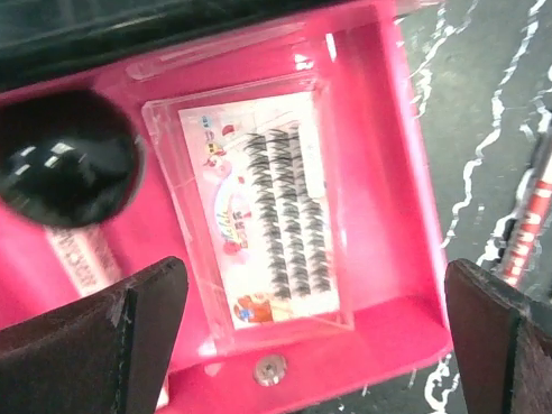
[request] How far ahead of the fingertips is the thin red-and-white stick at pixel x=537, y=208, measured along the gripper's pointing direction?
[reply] 9.4 centimeters
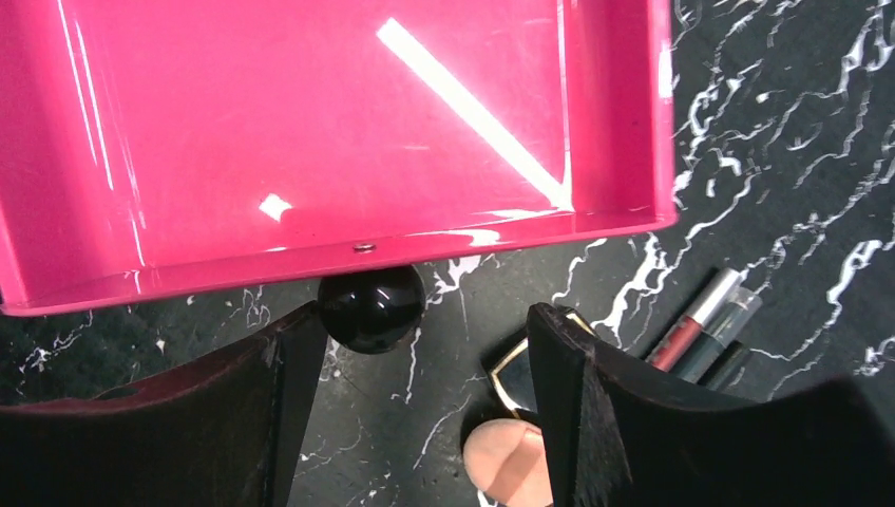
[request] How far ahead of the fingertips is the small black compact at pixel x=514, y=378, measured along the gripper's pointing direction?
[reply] 3.7 centimeters
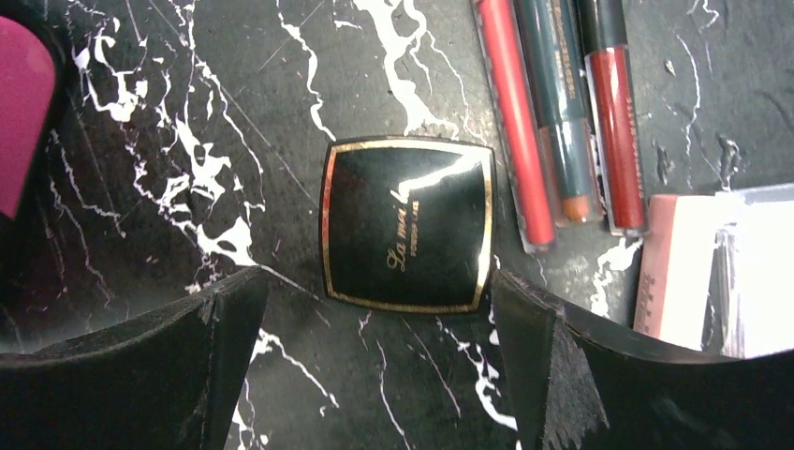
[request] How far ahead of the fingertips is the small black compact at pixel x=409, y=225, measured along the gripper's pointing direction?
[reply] 1.5 centimeters
